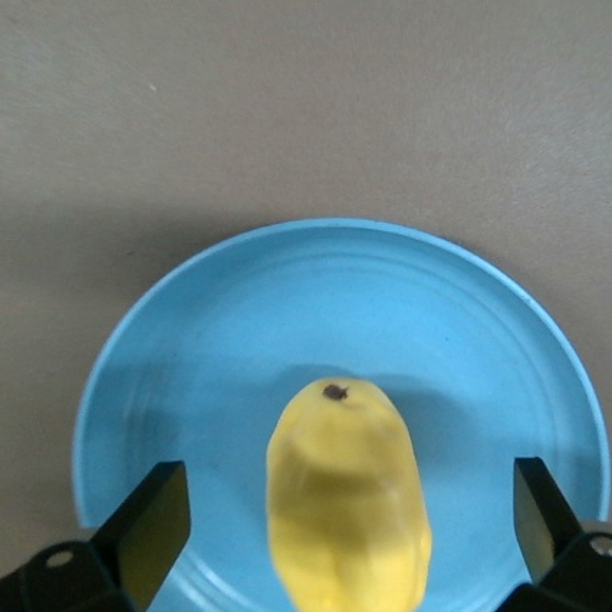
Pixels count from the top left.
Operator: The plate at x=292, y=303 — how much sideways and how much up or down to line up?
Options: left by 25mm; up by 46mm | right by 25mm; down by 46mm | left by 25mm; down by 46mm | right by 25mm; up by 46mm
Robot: left by 25mm; up by 46mm
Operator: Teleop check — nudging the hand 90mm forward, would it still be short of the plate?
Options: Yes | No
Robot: No
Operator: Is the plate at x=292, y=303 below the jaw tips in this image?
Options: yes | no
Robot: no
